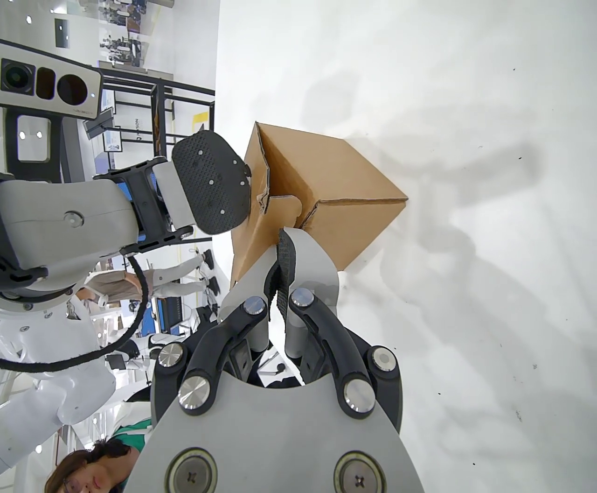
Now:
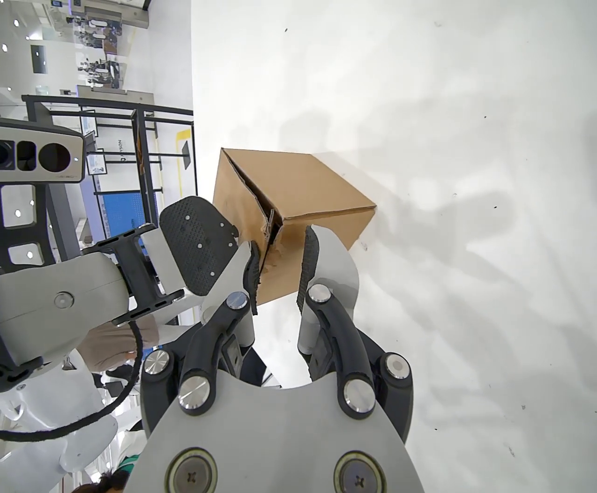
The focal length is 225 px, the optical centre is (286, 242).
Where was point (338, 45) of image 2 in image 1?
[370, 6]
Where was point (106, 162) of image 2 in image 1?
[122, 140]
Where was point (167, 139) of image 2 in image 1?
[184, 121]
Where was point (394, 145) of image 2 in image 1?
[421, 102]
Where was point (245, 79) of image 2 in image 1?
[271, 46]
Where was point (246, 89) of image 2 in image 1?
[272, 56]
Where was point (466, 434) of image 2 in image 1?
[471, 398]
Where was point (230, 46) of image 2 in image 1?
[259, 14]
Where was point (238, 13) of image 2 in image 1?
out of view
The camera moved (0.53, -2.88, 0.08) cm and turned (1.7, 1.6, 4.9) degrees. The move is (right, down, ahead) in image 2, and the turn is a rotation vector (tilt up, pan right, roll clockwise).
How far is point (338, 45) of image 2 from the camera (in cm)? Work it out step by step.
In image 1: (370, 6)
Lens distortion: too large to triangulate
Depth by eye ~ 14.8 cm
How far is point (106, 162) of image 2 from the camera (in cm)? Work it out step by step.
In image 1: (122, 140)
Lens distortion: small
Without the rotation = (122, 140) rotated by (-1.7, -1.6, -4.9) degrees = (106, 161)
Disparity in y = 161 - 162 = -1 px, too small to triangulate
Depth by eye ~ 296.3 cm
